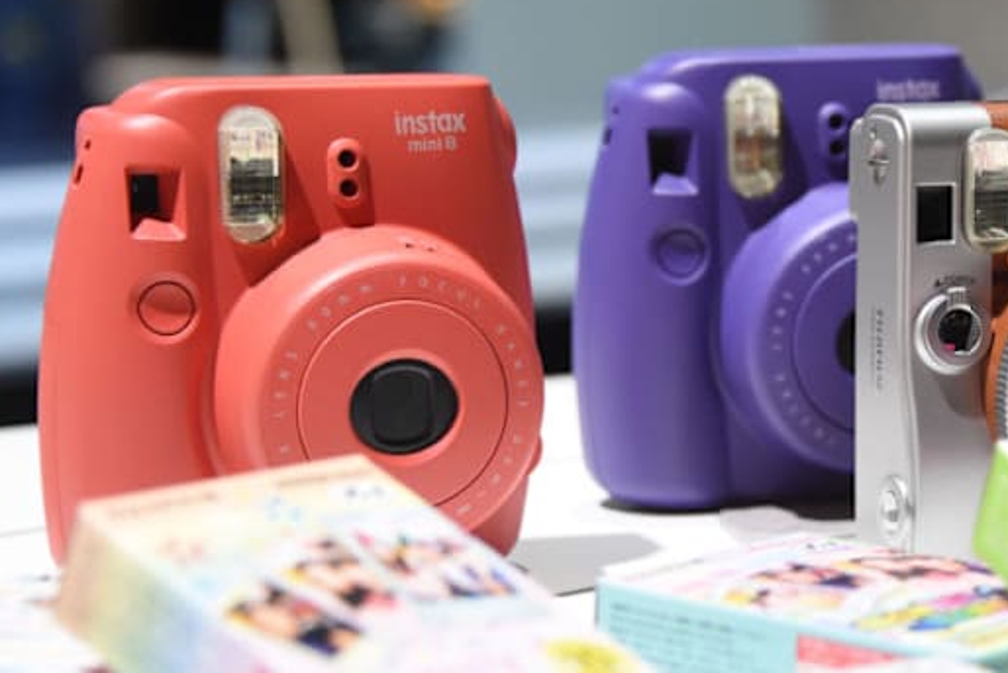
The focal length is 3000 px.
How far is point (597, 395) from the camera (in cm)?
78.4
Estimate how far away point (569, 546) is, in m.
0.748
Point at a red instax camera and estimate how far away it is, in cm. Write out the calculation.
Position in the image: (293, 291)
Edge pixels: (46, 299), (528, 287)
Size in pixels = √((528 − 46)² + (299 − 287)²) = 482 px
Actual size ≈ 11.0 cm
Depth = focal length × actual size / size in pixels = 3000 × 11.0 / 482 = 68.5 cm
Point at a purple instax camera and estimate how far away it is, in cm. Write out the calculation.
Position in the image: (730, 271)
Edge pixels: (671, 507), (785, 48)
Size in pixels = √((785 − 671)² + (507 − 48)²) = 473 px
Actual size ≈ 12.2 cm
Depth = focal length × actual size / size in pixels = 3000 × 12.2 / 473 = 77.4 cm
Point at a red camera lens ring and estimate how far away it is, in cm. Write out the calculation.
Position in the image: (414, 328)
Edge pixels: (226, 328), (540, 403)
Size in pixels = √((540 − 226)² + (403 − 328)²) = 323 px
Actual size ≈ 7.3 cm
Depth = focal length × actual size / size in pixels = 3000 × 7.3 / 323 = 67.8 cm
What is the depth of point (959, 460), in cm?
69.1
